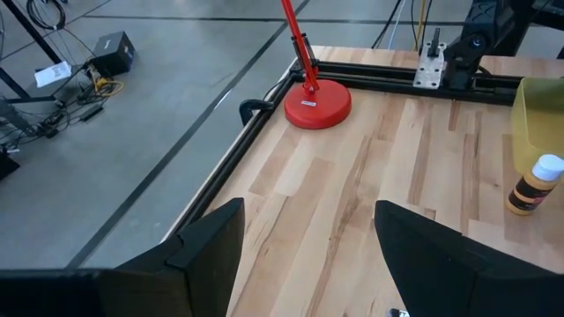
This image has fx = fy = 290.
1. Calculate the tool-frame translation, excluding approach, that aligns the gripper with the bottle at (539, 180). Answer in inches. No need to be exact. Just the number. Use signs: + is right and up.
[12, -4]
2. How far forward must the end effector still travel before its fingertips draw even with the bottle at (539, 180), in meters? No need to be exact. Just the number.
0.23
